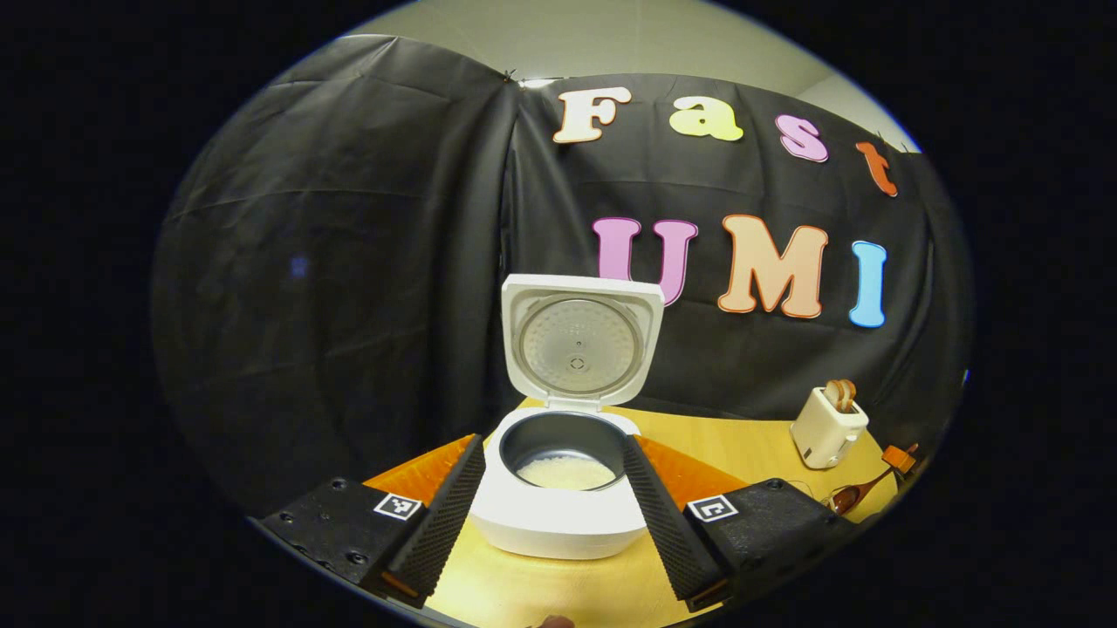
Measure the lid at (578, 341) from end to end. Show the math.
Physical size ≈ 22.0 cm
Edge pixels: (504, 338), (654, 346)
Apparent size = √((654 - 504)² + (346 - 338)²) = 150 px
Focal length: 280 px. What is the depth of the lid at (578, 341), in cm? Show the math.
Distance = focal length × physical size / apparent size = 280 × 22.0 / 150 = 41.1 cm
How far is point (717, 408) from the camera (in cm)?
72.0
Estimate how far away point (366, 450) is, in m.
0.50
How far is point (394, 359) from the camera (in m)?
0.58
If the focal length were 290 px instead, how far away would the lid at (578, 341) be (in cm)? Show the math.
Distance = focal length × physical size / apparent size = 290 × 22.0 / 150 = 42.5 cm
